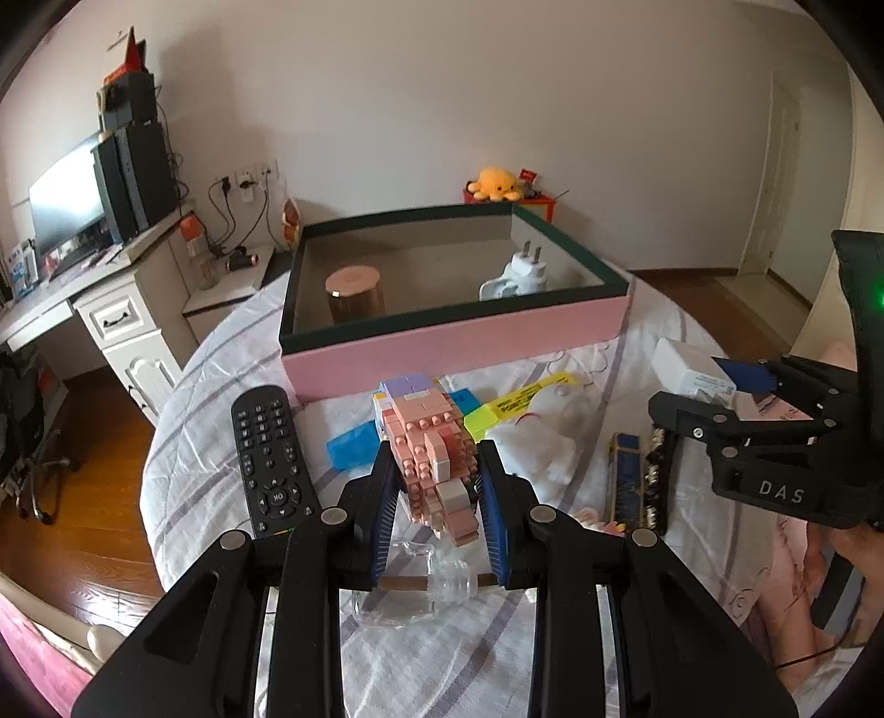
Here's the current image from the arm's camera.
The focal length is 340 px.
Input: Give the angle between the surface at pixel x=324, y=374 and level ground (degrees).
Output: 88 degrees
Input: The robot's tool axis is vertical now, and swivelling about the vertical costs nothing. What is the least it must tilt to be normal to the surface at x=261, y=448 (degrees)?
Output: 3 degrees
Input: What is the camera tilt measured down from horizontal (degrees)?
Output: 41 degrees
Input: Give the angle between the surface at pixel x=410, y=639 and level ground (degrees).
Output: 0 degrees
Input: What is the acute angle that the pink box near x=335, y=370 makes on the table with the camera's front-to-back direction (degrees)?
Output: 74 degrees
